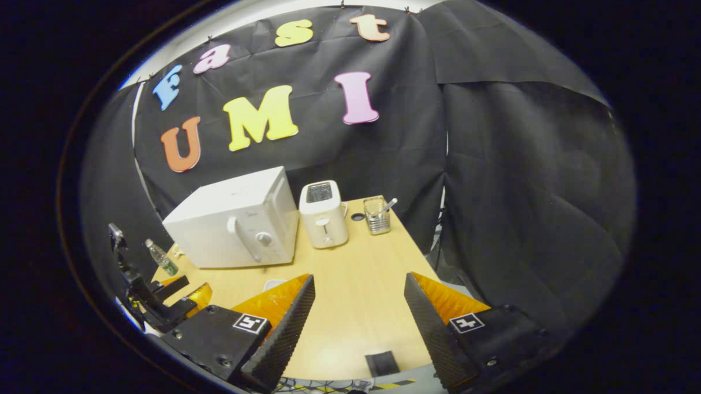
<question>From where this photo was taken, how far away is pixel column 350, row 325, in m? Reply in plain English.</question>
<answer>The estimated depth of pixel column 350, row 325 from the camera is 0.314m.</answer>
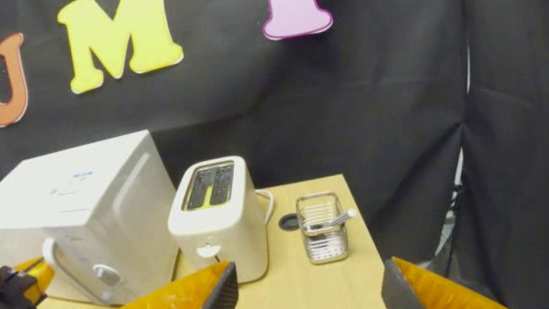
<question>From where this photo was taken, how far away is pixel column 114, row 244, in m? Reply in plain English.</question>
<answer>The estimated depth of pixel column 114, row 244 from the camera is 0.368m.</answer>
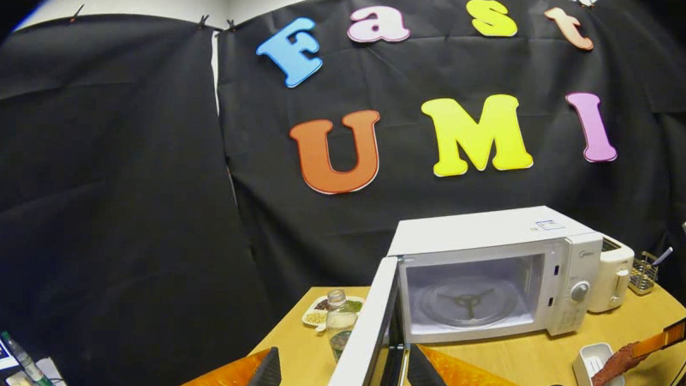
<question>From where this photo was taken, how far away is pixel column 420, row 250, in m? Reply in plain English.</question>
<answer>The estimated depth of pixel column 420, row 250 from the camera is 0.429m.</answer>
